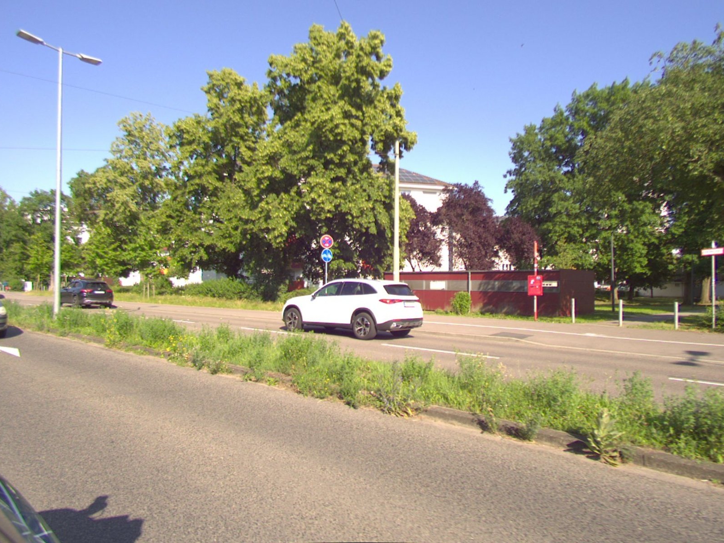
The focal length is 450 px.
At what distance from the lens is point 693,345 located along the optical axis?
11429 mm

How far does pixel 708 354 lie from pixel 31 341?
1588 centimetres

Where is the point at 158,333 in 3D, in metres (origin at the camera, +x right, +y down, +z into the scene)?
(-4.05, 1.19, 9.03)

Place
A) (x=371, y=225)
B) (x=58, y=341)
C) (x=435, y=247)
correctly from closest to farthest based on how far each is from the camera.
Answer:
1. (x=58, y=341)
2. (x=371, y=225)
3. (x=435, y=247)

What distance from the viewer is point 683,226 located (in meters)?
43.6

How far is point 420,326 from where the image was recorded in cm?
1136

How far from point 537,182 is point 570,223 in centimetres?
591

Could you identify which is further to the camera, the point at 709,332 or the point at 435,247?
the point at 435,247

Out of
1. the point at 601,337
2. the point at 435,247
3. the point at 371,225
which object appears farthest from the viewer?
the point at 435,247

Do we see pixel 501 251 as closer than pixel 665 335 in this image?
No

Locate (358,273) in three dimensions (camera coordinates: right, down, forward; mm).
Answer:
(-284, 108, 36354)

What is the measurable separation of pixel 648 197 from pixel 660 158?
3651 centimetres

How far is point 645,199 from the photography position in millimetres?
47351

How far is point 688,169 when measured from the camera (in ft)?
47.0

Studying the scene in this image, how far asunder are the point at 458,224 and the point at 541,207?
24884 millimetres

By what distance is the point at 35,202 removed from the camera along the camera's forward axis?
61180 mm

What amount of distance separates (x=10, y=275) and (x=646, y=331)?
8697 cm

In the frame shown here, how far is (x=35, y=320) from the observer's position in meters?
14.4

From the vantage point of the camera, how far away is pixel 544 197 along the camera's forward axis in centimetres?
5327

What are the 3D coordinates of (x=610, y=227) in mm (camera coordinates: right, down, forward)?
(25566, -4376, 46182)

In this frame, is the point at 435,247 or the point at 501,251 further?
the point at 501,251

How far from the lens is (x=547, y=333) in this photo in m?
13.6

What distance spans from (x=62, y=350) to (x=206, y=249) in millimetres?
28481
